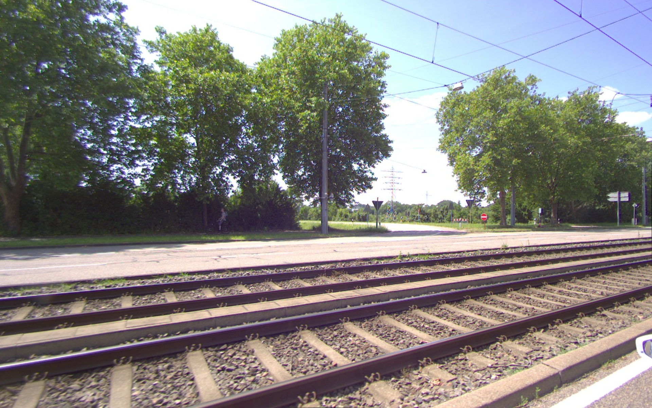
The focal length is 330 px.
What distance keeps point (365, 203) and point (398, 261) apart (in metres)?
34.2

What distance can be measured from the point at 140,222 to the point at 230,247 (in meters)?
14.3

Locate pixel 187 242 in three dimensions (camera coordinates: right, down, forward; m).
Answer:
(-6.94, 1.71, 16.48)

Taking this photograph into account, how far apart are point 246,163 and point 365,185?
49.0ft

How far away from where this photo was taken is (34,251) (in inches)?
473

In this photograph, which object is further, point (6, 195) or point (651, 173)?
point (651, 173)

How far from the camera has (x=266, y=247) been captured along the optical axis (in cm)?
1343

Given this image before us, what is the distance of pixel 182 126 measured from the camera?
24211 millimetres

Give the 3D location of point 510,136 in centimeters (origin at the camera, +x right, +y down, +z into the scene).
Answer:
(1865, -686, 3434)

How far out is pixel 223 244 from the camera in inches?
593

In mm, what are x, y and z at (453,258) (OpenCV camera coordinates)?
(3967, 1593, 10582)

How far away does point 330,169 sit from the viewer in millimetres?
28704

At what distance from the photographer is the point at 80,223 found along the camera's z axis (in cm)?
2185

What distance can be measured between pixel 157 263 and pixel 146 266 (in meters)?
0.44

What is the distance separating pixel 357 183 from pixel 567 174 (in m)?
27.2

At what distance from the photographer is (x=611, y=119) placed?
41.1 m

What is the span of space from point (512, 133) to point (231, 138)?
27.9 m

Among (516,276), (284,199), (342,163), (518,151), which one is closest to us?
(516,276)

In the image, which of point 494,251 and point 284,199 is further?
point 284,199

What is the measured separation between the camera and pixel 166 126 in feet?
76.3

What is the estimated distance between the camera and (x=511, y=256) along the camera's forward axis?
38.7 ft

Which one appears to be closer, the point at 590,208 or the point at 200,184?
the point at 200,184

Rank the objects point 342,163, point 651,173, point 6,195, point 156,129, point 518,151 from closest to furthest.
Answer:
1. point 6,195
2. point 156,129
3. point 342,163
4. point 518,151
5. point 651,173
